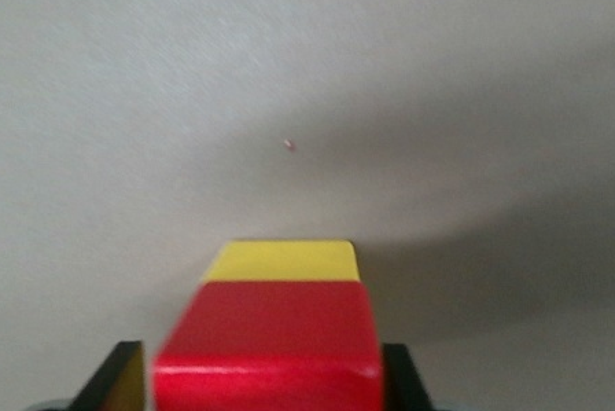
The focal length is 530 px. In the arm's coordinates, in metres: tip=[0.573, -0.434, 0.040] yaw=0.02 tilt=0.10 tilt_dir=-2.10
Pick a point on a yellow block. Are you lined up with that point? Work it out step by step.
Yellow block: pixel (280, 263)
Going straight down, the gripper lands at: (261, 365)
Gap right in the picture ~ 0.004 m
Gap up in the picture ~ 0.024 m
Picture right, in the arm's axes = (cos(yaw), sin(yaw)) = (cos(0.02), sin(0.02)) = (1.000, 0.020)
Picture up, in the arm's axes = (-sin(yaw), cos(yaw)) = (-0.020, 1.000)
Move = gap right * picture right + gap up * picture up = 0.004 * (1.000, 0.020) + 0.024 * (-0.020, 1.000) = (0.004, 0.024) m
Target = tip + move = (0.573, -0.434) + (0.004, 0.024) = (0.577, -0.410) m
Distance to move = sqrt(0.004**2 + 0.024**2) = 0.024 m
Lined up (within 0.02 m)? 0.024 >= 0.02, so no
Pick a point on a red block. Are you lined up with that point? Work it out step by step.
Red block: pixel (271, 380)
Going straight down, the gripper lands at: (261, 365)
Gap right in the picture ~ 0.006 m
Gap up in the picture ~ 0.021 m (measured parallel to the ground, though from here the point appears below the landing spot)
Picture right, in the arm's axes = (cos(yaw), sin(yaw)) = (cos(0.02), sin(0.02)) = (1.000, 0.020)
Picture up, in the arm's axes = (-sin(yaw), cos(yaw)) = (-0.020, 1.000)
Move = gap right * picture right + gap up * picture up = 0.006 * (1.000, 0.020) + 0.021 * (-0.020, 1.000) = (0.006, 0.021) m
Target = tip + move = (0.573, -0.434) + (0.006, 0.021) = (0.579, -0.413) m
Distance to move = sqrt(0.006**2 + 0.021**2) = 0.022 m
Lined up (within 0.02 m)? 0.022 >= 0.02, so no
